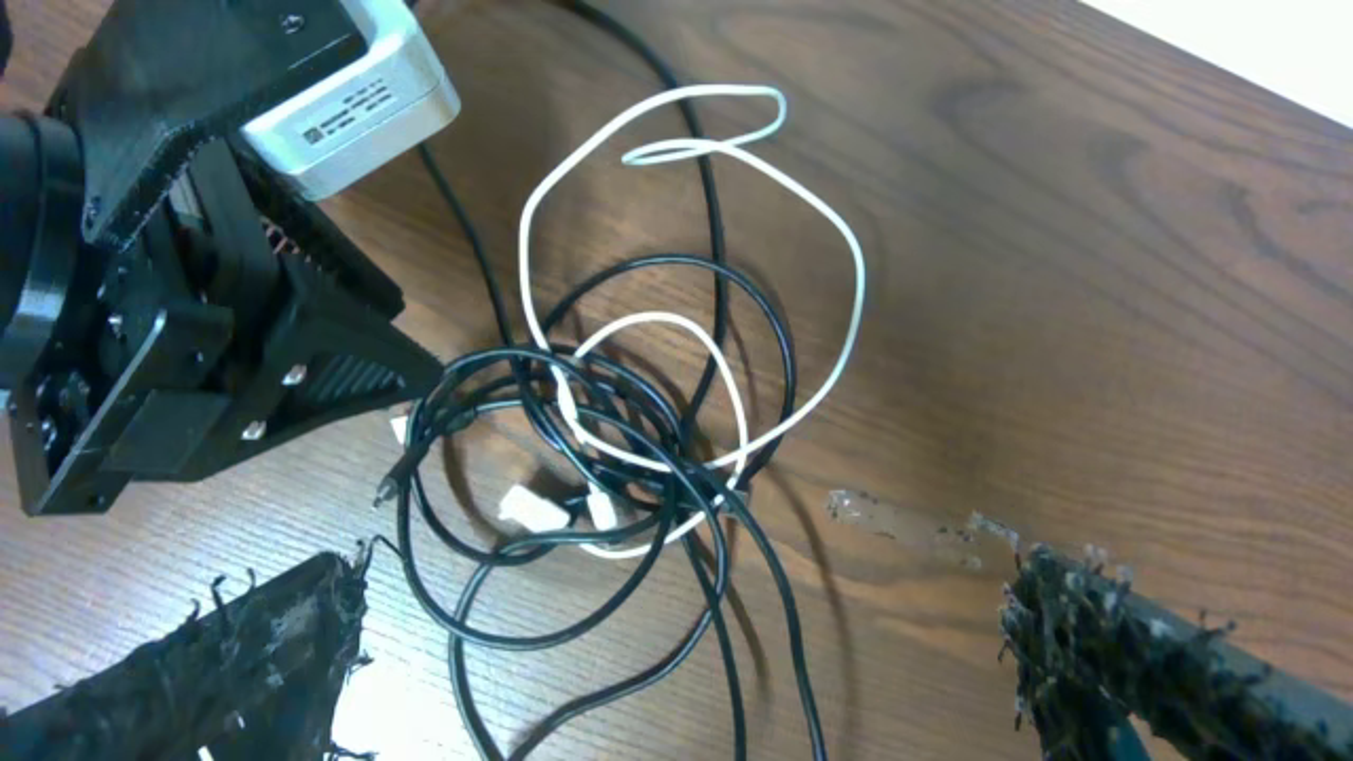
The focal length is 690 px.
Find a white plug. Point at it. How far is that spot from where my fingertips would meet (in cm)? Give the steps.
Where the fingertips would meet: at (668, 629), depth ≈ 9.5 cm
White plug: at (523, 508), depth ≈ 30.5 cm
Forward = object depth - fingertip depth = 30.5 - 9.5 = 21.0 cm
Right of the fingertips ≈ -6.5 cm
Down from the fingertips ≈ 2.4 cm
Total distance = √(forward² + right² + down²) = √(21.0² + (-6.5)² + 2.4²) = 22.1 cm
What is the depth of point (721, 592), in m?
0.307
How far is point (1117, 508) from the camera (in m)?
0.339
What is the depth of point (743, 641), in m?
0.309
